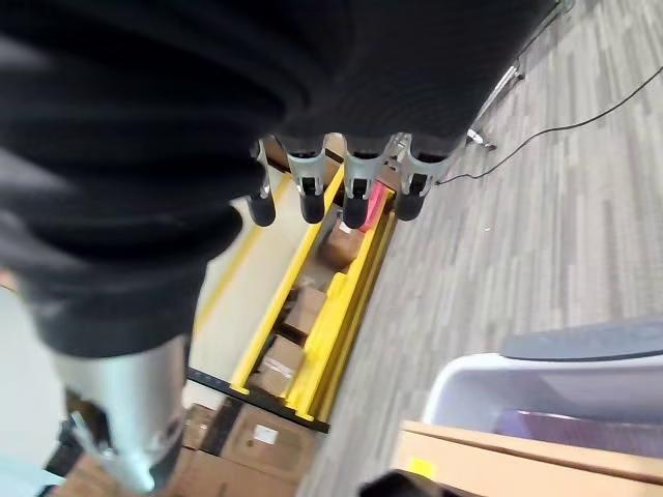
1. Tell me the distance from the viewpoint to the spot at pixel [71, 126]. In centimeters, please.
About 5.5 centimeters.
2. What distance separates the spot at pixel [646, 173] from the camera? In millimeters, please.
About 774 millimeters.
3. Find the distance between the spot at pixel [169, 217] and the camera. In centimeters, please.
About 6.9 centimeters.
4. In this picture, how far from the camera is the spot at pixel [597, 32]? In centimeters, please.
About 116.6 centimeters.
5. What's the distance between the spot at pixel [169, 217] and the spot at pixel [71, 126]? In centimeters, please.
About 2.2 centimeters.
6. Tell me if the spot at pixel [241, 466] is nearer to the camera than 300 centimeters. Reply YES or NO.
YES.
